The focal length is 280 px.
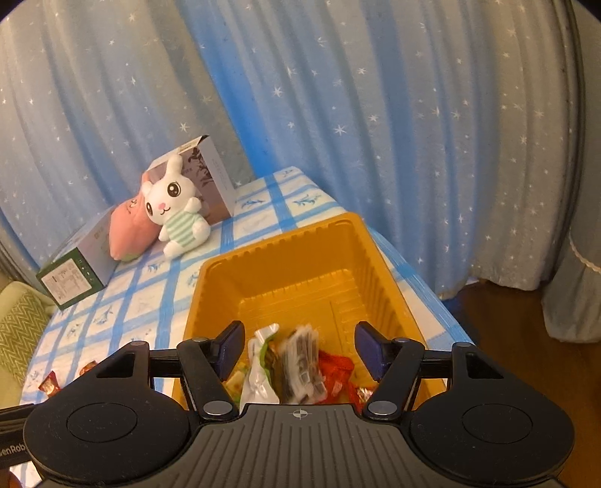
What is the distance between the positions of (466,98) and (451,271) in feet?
2.17

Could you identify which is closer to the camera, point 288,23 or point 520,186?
point 288,23

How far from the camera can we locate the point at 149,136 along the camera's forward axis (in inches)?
28.92

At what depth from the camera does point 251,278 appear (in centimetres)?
37.5

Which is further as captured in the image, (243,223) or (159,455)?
(243,223)

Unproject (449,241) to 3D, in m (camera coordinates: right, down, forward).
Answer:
(0.544, -0.070, 0.921)

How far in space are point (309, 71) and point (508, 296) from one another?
1200 millimetres

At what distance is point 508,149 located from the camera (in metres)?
0.71

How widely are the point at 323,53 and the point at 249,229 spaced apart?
49.1 cm

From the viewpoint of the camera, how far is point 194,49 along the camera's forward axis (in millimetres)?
551

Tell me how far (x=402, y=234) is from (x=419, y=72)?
0.51m

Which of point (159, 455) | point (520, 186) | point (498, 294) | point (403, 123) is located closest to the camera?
point (159, 455)

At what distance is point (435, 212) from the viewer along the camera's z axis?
34.14 inches

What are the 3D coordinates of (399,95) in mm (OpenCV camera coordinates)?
(270, -441, 626)

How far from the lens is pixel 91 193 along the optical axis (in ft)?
2.58

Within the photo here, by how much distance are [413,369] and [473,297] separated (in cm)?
127.0

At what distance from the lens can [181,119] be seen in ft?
2.08

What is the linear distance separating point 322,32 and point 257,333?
0.70m

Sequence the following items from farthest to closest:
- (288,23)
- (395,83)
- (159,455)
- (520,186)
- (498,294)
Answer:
(498,294)
(520,186)
(395,83)
(288,23)
(159,455)

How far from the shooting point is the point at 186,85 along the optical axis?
1.934 ft

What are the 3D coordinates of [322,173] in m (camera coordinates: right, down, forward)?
(0.066, -0.248, 0.776)

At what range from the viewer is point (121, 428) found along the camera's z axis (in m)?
0.04
